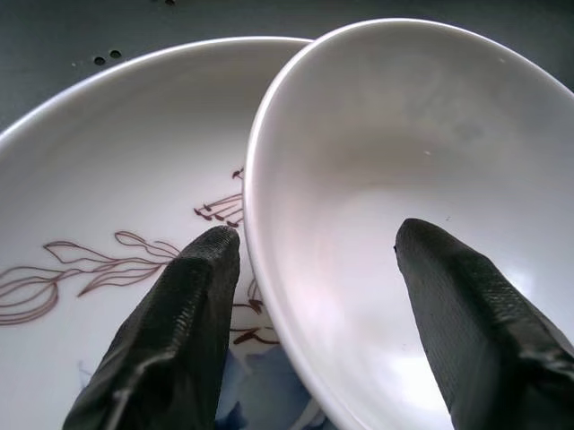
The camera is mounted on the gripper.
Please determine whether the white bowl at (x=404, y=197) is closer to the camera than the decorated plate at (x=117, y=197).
No
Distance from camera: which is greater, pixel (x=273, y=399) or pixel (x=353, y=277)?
Pixel (x=353, y=277) is the farther one.
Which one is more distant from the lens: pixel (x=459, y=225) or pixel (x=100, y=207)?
Pixel (x=459, y=225), by depth.
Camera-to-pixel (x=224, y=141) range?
It's 13.9 cm away.
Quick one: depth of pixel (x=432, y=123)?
14.4 cm.
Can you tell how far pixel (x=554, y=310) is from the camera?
I'd estimate 13.4 cm.
